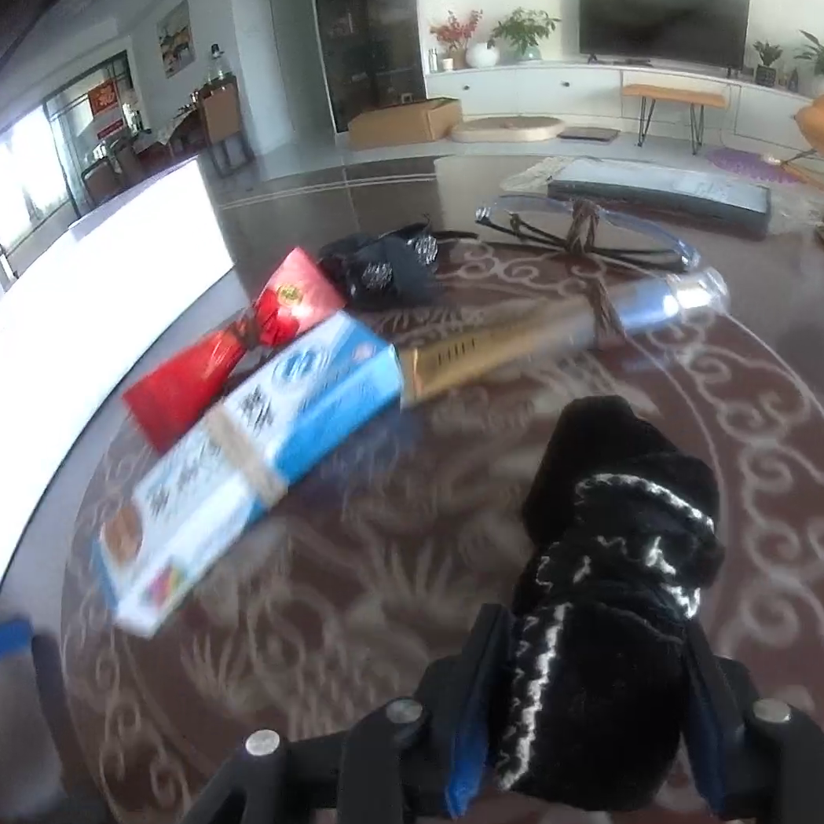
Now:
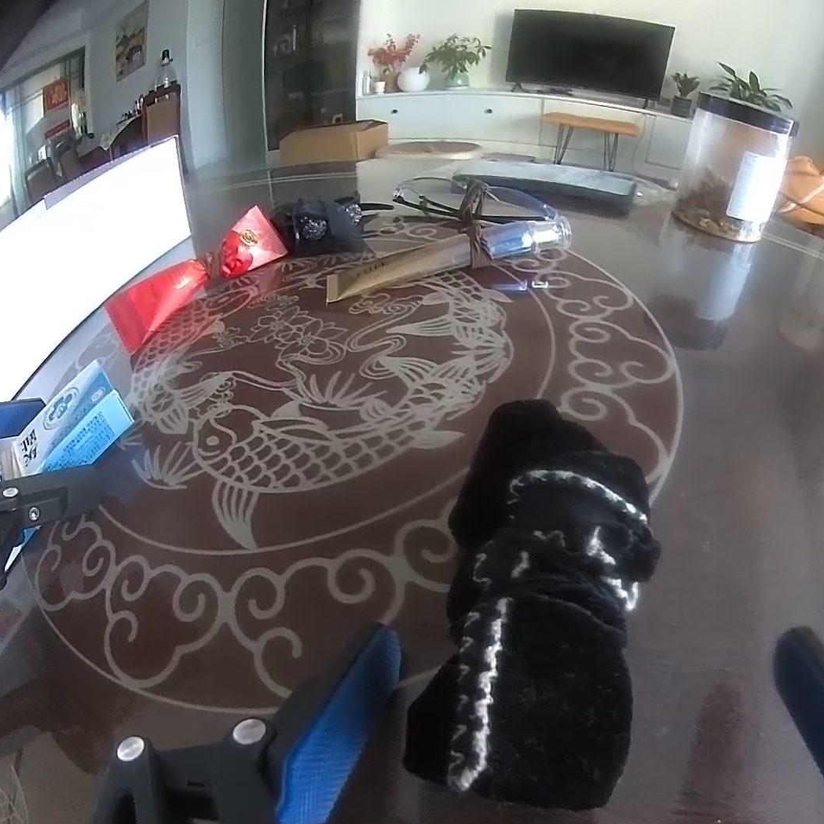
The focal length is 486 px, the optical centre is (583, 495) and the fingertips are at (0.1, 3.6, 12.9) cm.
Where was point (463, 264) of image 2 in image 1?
[585, 344]
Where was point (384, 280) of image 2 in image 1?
[479, 366]
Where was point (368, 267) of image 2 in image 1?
[455, 343]
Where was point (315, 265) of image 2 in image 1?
[382, 329]
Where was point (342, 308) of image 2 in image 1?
[424, 416]
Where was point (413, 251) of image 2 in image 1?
[514, 318]
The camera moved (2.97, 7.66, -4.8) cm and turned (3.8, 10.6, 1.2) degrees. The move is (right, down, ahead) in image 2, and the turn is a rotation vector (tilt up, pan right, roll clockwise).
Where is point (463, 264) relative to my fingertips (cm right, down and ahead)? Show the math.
In image 1: (585, 344)
Lens distortion: too large to triangulate
Estimated depth ≈ 23.2 cm
Right of the camera ≈ -6.4 cm
Down from the camera ≈ -12.4 cm
From the fingertips = (right, down, depth) - fingertips = (-6.4, -12.4, 23.2) - (0.1, 3.6, 12.9) = (-6.5, -16.0, 10.3) cm
Between the fingers? no
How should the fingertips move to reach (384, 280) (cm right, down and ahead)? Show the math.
In image 1: (479, 366)
Lens distortion: too large to triangulate
Estimated depth ≈ 21.8 cm
Right of the camera ≈ -10.3 cm
Down from the camera ≈ -11.1 cm
From the fingertips = (right, down, depth) - fingertips = (-10.3, -11.1, 21.8) - (0.1, 3.6, 12.9) = (-10.4, -14.7, 8.9) cm
Between the fingers? no
